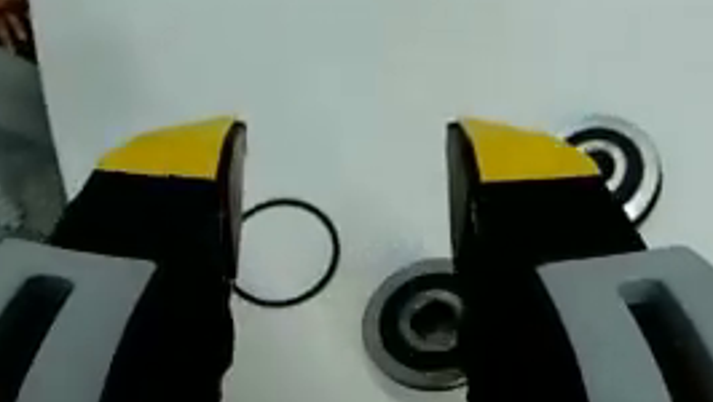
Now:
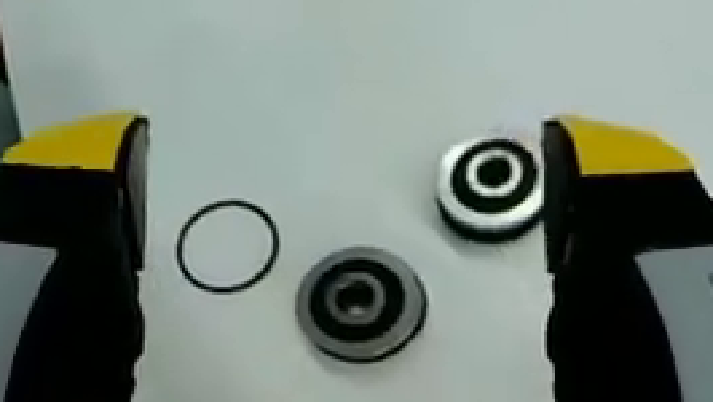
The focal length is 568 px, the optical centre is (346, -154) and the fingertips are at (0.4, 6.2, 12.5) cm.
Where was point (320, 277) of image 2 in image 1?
[392, 293]
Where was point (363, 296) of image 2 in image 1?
[441, 317]
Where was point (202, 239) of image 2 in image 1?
[251, 244]
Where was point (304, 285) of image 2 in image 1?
[373, 302]
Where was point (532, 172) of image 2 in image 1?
[635, 167]
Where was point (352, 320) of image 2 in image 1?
[429, 345]
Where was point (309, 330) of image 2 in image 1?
[376, 354]
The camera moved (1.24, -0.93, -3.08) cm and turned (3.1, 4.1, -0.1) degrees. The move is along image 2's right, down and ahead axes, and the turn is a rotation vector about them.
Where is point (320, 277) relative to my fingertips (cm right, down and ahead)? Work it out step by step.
In image 1: (392, 293)
Lens distortion: large, but it has little effect on this depth
With the camera's turn undone = (392, 293) rotated by (-3.1, -4.1, 0.1) degrees = (352, 343)
Parallax in y = 343 - 277 = 66 px
Pixels from centre = 343 - (-154) = 497 px
Depth = (focal length · move down - pixels from centre · move ahead) / parallax = (568 · (-0.93) - 497 · (-3.08)) / 66 = (-528.24 - (-1530.76)) / 66 = 1002.52 / 66 = 15.2 cm
Right of the camera ≈ -0.9 cm
Down from the camera ≈ 14.6 cm
From the fingertips = (right, down, depth) - fingertips = (-0.9, 14.6, 15.2) - (0.4, 6.2, 12.5) = (-1.3, 8.4, 2.7) cm
Would closing now pinch that exact spot? no
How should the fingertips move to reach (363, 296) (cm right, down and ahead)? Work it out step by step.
In image 1: (441, 317)
Lens distortion: too large to triangulate
Estimated depth ≈ 13.8 cm
Right of the camera ≈ 0.5 cm
Down from the camera ≈ 14.2 cm
From the fingertips = (right, down, depth) - fingertips = (0.5, 14.2, 13.8) - (0.4, 6.2, 12.5) = (0.1, 8.0, 1.3) cm
Would closing now pinch that exact spot? no
